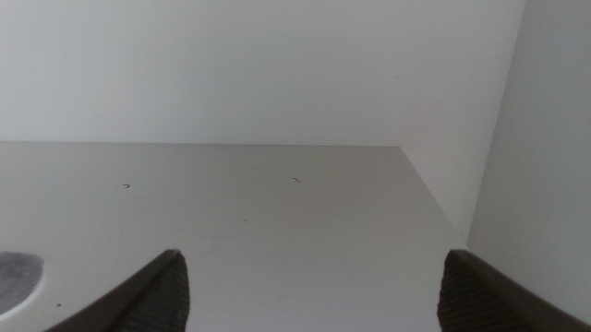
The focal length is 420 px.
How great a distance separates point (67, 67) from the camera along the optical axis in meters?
0.605

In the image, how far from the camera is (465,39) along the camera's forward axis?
60.0cm

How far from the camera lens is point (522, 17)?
588mm

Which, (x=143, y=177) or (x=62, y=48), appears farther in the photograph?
(x=62, y=48)

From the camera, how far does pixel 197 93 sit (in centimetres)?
62.6

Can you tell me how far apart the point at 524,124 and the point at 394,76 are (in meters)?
0.189

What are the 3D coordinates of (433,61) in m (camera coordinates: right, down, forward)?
(0.211, -0.156, 0.612)

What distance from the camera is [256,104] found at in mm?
636

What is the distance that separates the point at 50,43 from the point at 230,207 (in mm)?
361

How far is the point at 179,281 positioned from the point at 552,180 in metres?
0.551

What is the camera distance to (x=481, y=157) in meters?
0.681

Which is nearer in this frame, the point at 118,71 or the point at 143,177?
the point at 143,177

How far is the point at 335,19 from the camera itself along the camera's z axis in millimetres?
583

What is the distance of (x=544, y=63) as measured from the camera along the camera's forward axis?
0.541 m

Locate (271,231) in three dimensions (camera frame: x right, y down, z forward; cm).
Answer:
(-2.0, 6.8, 44.8)

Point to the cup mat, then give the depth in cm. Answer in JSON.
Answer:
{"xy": [14, 277], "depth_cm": 36.1}

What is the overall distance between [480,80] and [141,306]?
64.4 centimetres

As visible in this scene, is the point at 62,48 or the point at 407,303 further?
the point at 62,48
